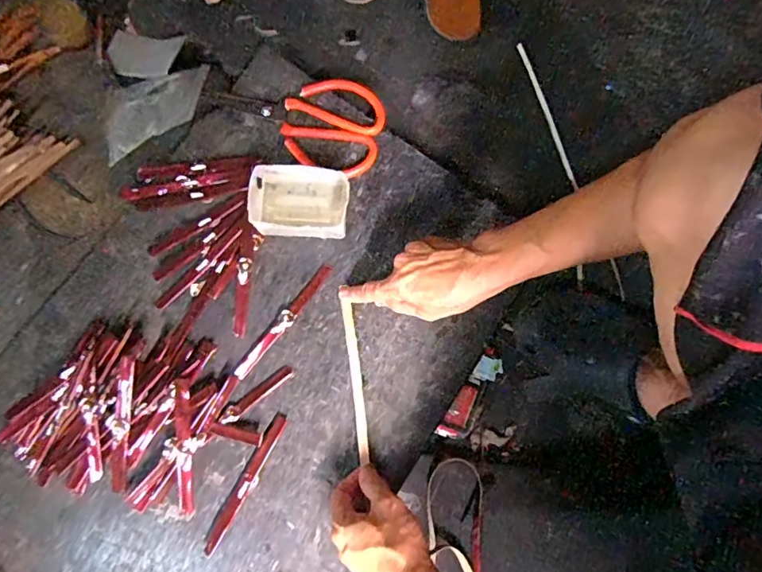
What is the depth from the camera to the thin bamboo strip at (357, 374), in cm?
54.0
